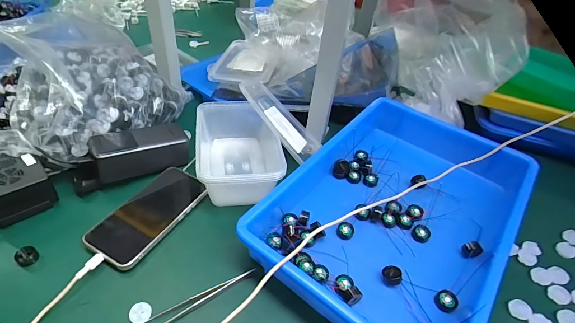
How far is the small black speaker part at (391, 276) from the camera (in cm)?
37.6
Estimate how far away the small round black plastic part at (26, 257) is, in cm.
37.9
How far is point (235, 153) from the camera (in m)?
0.450
